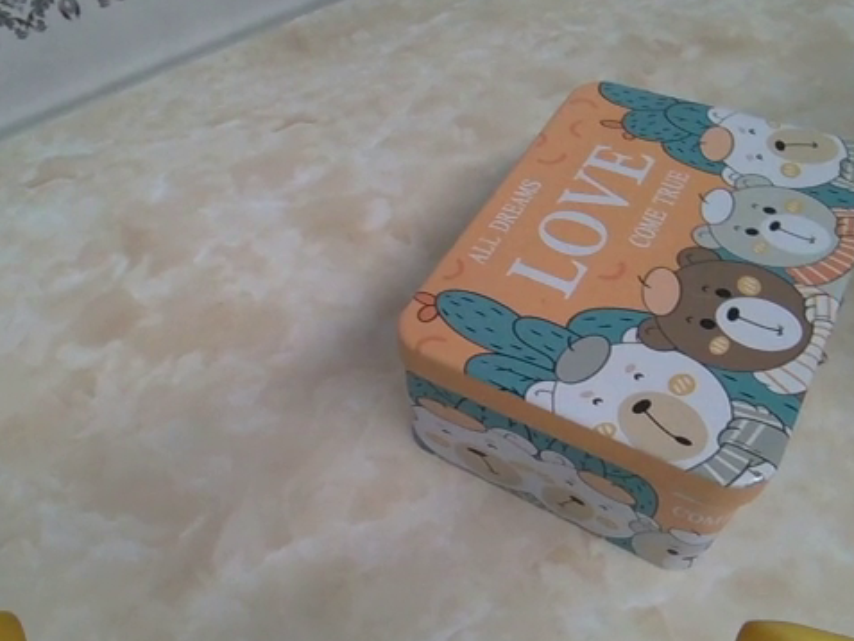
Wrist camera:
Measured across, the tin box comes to 12.9 centimeters.
